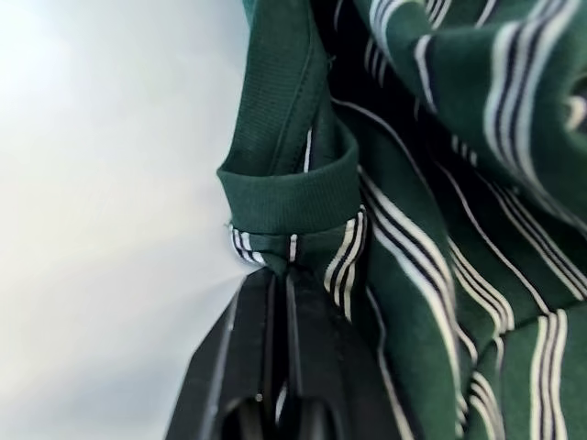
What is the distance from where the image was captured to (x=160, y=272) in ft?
0.30

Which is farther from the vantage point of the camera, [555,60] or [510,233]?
[510,233]

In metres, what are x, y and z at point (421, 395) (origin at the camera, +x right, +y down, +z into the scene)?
(0.033, 0.040, 0.072)

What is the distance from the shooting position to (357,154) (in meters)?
0.09

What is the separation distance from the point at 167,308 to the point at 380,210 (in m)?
0.08

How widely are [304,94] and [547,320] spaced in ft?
0.38

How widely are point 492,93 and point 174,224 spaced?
0.10 meters

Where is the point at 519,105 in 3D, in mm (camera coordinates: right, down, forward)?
(59, -35, 72)

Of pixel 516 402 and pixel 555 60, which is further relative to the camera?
pixel 516 402

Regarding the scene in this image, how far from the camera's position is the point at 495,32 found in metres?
0.07

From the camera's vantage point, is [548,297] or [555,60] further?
[548,297]

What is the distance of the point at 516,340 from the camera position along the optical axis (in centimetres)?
9.9

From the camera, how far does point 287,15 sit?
0.289ft

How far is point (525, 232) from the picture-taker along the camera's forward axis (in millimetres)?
100

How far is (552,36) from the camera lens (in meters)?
0.07

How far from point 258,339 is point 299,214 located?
4.2 centimetres

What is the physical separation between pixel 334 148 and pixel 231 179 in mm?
36

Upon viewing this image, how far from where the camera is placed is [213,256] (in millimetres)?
91

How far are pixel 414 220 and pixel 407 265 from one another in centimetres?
1.5

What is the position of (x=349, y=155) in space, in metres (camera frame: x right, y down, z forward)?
(0.018, -0.027, 0.088)

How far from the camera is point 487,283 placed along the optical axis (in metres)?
0.10
